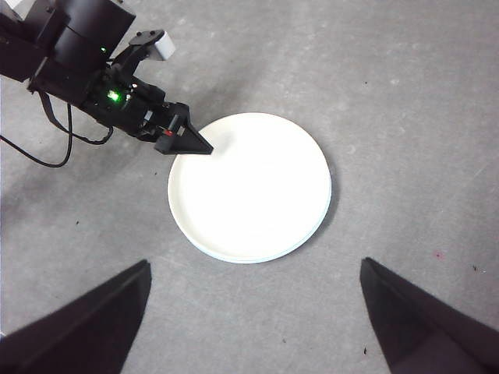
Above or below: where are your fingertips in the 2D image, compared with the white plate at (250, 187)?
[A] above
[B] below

[B] below

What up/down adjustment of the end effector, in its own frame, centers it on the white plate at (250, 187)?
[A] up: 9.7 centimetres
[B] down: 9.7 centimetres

[B] down: 9.7 centimetres

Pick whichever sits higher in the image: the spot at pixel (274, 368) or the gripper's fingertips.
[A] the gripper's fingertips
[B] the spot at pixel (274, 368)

[A] the gripper's fingertips

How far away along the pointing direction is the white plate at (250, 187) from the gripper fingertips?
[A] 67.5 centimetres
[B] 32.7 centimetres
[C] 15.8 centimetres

[B] 32.7 centimetres

